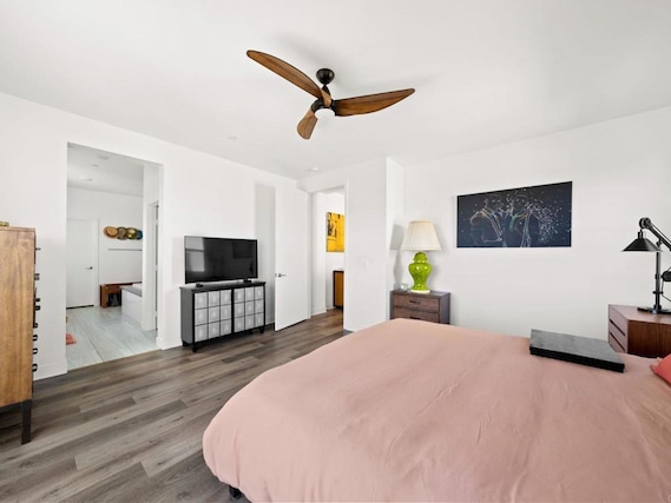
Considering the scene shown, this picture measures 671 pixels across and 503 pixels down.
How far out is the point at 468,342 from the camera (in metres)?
1.83

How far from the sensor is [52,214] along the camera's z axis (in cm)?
252

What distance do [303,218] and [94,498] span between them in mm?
3819

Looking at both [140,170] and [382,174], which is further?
[140,170]

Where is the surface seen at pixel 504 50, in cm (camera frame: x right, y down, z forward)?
(109, -131, 182)

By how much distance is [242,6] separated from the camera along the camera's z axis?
58.2 inches

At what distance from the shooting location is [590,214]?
2839mm

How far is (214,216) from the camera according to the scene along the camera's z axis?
3.77 meters

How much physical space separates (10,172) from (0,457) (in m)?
2.25

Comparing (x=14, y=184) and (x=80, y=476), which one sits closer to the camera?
(x=80, y=476)

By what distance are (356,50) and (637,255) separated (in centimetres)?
309

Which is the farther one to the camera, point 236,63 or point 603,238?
point 603,238

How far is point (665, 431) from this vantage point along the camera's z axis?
93cm

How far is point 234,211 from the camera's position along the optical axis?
402 centimetres

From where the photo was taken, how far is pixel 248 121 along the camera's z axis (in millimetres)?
2737

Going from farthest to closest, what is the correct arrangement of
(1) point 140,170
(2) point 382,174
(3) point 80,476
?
1. (1) point 140,170
2. (2) point 382,174
3. (3) point 80,476

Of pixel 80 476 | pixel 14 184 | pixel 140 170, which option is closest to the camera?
pixel 80 476

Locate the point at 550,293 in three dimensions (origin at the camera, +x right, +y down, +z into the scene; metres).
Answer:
(2.29, 0.45, 3.02)

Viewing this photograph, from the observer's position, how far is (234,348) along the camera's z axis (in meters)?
3.40

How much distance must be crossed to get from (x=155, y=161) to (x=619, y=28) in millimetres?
4115

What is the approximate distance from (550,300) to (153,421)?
3.82m

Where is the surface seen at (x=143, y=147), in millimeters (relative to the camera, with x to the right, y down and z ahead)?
(-2226, -1197, 3080)

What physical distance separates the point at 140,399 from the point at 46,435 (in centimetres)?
54
